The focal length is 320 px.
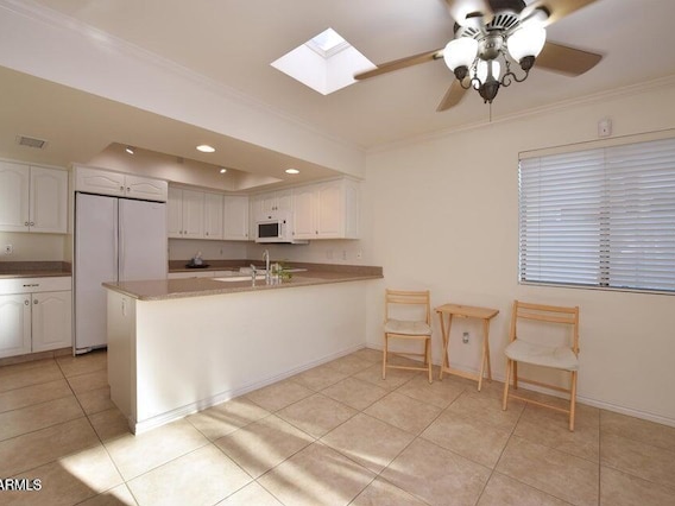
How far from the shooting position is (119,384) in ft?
7.65

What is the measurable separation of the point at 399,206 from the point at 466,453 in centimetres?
251

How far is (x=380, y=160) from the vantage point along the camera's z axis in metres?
3.87

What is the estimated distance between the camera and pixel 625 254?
2.49 meters

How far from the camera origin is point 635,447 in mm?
2025

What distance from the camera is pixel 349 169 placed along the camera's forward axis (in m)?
3.75

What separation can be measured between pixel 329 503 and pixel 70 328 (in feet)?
11.7

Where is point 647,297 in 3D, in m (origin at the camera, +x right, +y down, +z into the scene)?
(2.32, 0.33, 2.39)

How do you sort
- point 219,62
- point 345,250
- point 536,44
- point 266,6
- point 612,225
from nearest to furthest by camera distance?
point 536,44
point 266,6
point 219,62
point 612,225
point 345,250

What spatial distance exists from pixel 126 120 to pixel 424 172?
2750 millimetres

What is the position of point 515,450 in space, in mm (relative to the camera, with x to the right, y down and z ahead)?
(1098, 1222, 1968)

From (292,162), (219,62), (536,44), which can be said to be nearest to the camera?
(536,44)

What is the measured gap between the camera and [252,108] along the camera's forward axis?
2672 millimetres

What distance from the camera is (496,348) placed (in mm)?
3026

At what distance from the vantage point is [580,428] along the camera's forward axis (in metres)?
2.24

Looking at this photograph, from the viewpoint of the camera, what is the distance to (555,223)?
2.78 metres

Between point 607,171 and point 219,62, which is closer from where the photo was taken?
point 219,62

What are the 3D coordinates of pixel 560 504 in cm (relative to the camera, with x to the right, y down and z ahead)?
(109, 123, 156)

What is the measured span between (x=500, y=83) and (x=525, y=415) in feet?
7.52

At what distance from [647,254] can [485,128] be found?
1.67m

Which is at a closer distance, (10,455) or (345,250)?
(10,455)

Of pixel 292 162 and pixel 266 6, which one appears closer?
pixel 266 6

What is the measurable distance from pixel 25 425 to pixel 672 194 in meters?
4.81
